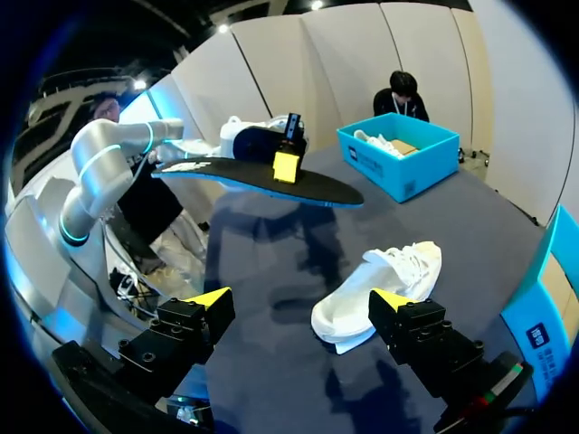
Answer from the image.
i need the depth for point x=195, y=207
82.0 inches
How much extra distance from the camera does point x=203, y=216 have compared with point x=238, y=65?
43.7 inches
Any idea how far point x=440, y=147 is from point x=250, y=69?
57.4 inches
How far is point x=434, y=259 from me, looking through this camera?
11.3 inches
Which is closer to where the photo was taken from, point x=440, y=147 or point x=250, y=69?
Point x=440, y=147
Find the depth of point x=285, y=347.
12.8 inches
